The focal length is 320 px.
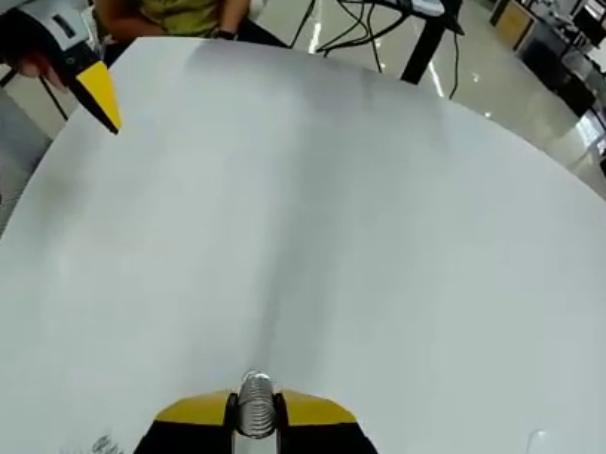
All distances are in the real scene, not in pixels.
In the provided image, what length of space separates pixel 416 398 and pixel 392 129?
286mm

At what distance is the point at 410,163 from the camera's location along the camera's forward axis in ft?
1.092

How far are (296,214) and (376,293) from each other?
9.4cm

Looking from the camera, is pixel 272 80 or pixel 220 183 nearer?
pixel 220 183

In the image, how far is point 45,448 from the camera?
0.423 feet

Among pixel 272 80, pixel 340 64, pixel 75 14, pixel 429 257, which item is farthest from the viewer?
pixel 340 64

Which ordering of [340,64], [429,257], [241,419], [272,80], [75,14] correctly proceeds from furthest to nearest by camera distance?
[340,64], [272,80], [429,257], [75,14], [241,419]

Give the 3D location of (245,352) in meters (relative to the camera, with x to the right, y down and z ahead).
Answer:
(-0.039, 0.088, 0.206)

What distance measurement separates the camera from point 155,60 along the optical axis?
34.5 cm

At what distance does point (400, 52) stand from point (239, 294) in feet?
7.378

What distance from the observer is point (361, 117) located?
0.351m

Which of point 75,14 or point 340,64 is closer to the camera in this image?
point 75,14

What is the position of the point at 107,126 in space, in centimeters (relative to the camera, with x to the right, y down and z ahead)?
(-11.8, -6.6, 16.2)

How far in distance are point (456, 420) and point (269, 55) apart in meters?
0.466

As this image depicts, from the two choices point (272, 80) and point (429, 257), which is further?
point (272, 80)

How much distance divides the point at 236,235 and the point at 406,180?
18.6 cm

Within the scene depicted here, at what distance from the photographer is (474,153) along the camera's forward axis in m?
0.379

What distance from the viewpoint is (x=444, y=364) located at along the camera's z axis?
0.234m

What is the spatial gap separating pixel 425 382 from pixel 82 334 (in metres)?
0.275

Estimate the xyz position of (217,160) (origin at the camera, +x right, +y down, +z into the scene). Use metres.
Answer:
(-0.077, -0.062, 0.279)

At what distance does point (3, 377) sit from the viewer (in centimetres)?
14.3

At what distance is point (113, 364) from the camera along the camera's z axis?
17.9 centimetres

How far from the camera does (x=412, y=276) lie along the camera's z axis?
0.265 meters
